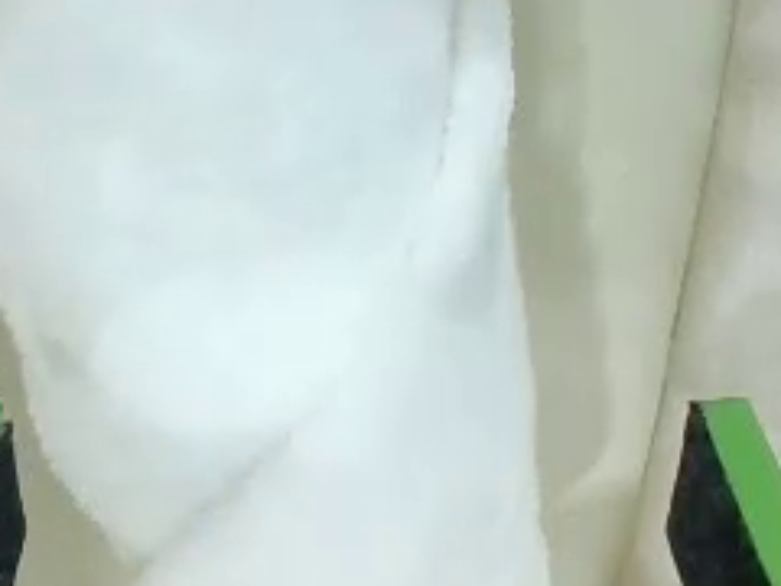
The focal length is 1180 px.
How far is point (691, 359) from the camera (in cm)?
26.2
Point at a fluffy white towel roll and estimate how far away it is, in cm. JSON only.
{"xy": [255, 314], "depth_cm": 14.2}
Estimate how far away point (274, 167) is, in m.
0.137
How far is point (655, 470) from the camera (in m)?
0.275
